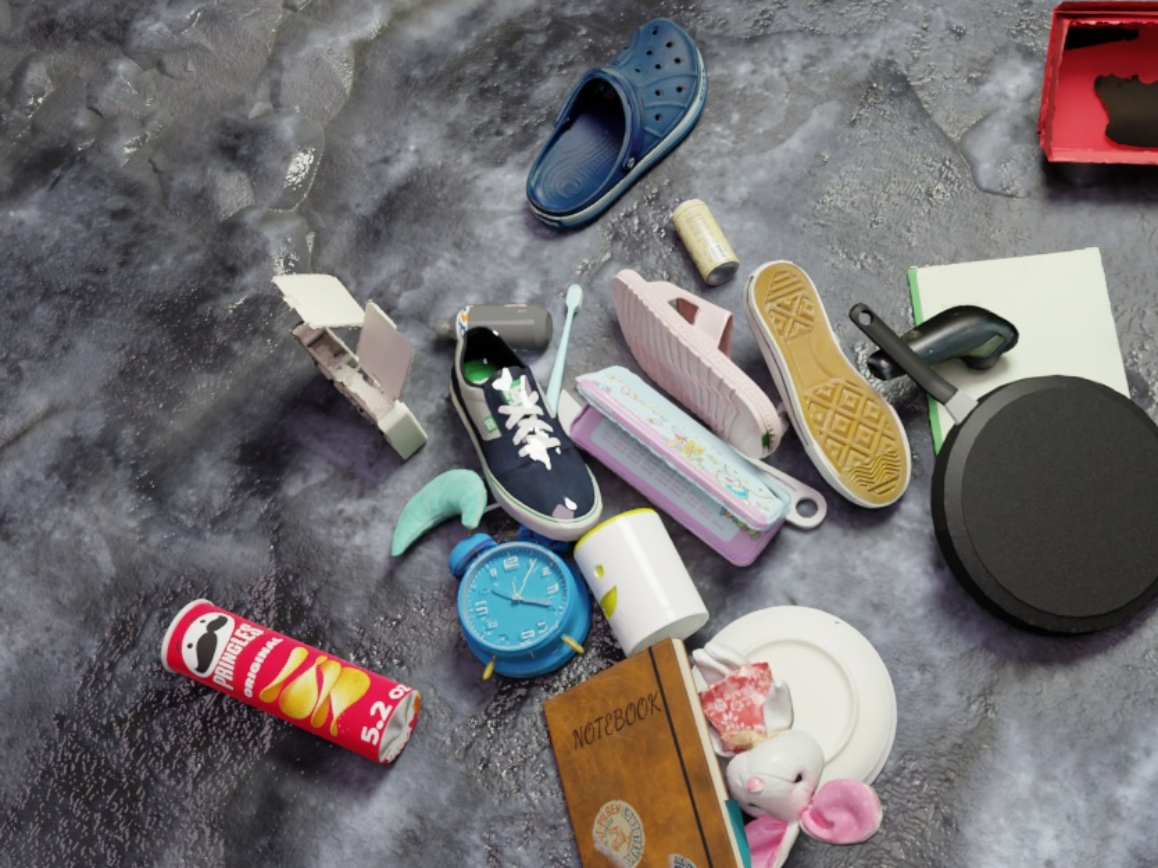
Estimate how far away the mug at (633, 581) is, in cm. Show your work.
Edges: (619, 513), (683, 638)
True span across the line of sight ~ 12.2 cm
Span in the image = sqrt((683 - 619)**2 + (638 - 513)**2) = 140 px
Focal length ~ 1270 px
Depth = focal length * true span / span in the image = 1270 * 12.2 / 140 = 110.7 cm
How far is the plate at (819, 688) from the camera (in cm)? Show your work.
Edges: (729, 623), (874, 782)
True span across the line of sight ~ 18.2 cm
Span in the image = sqrt((874 - 729)**2 + (782 - 623)**2) = 215 px
Depth = focal length * true span / span in the image = 1270 * 18.2 / 215 = 107.5 cm
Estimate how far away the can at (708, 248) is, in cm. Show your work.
Edges: (682, 202), (727, 282)
True span across the line of sight ~ 9.0 cm
Span in the image = sqrt((727 - 682)**2 + (282 - 202)**2) = 92 px
Depth = focal length * true span / span in the image = 1270 * 9.0 / 92 = 124.2 cm
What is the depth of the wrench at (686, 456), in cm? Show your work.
Edges: (578, 376), (812, 528)
True span across the line of sight ~ 25.8 cm
Span in the image = sqrt((812 - 578)**2 + (528 - 376)**2) = 279 px
Depth = focal length * true span / span in the image = 1270 * 25.8 / 279 = 117.4 cm
